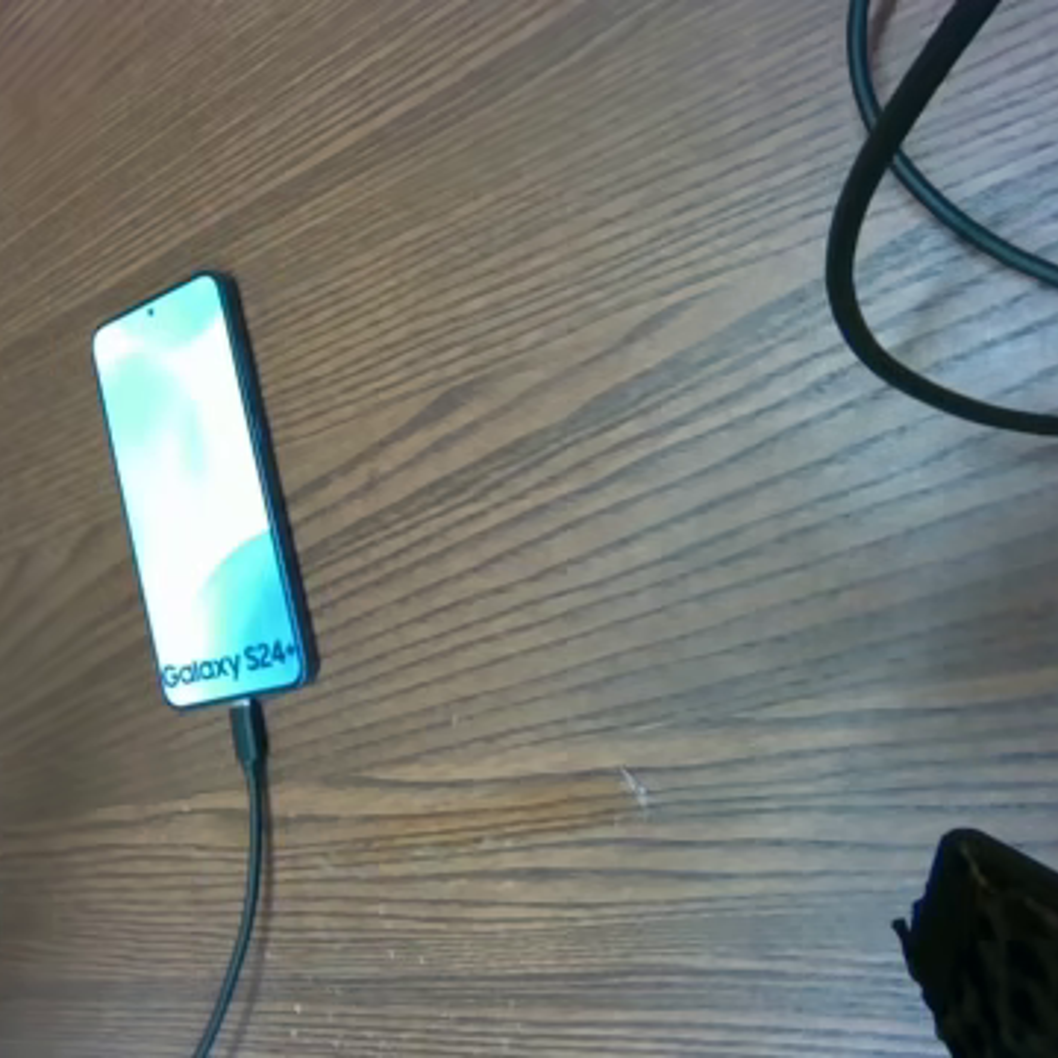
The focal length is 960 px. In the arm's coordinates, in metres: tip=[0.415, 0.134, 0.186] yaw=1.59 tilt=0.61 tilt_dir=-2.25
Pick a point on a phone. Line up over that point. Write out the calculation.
Phone: pixel (189, 439)
Where the gripper would land: (795, 618)
Offset right in the image ~ -0.222 m
Offset up in the image ~ 0.053 m
Image right, in the arm's axes = (cos(yaw), sin(yaw)) = (cos(1.59), sin(1.59)) = (-0.019, 1.000)
Image up, in the arm's axes = (-sin(yaw), cos(yaw)) = (-1.000, -0.019)
Move = offset right * image right + offset up * image up = -0.222 * (-0.019, 1.000) + 0.053 * (-1.000, -0.019) = (-0.049, -0.223) m
New position = tip + move = (0.415, 0.134) + (-0.049, -0.223) = (0.366, -0.089) m
Length of the move = sqrt((-0.049)**2 + (-0.223)**2) = 0.228 m
Already lined up (within 0.02 m)? 0.228 >= 0.02, so no
